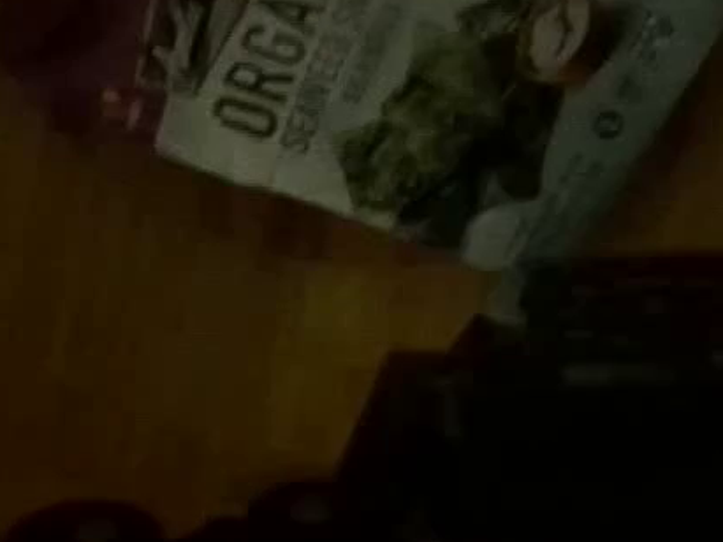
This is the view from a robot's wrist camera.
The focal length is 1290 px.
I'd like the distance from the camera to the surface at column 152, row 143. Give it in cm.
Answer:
30.3 centimeters.
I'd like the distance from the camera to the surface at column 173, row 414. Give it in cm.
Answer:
30.7 centimeters.
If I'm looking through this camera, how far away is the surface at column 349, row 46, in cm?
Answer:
27.3 centimeters.
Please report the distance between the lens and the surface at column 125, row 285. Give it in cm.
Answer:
30.7 centimeters.
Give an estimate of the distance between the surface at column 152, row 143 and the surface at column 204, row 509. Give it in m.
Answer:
0.086 meters.
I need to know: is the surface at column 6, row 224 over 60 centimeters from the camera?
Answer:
No.
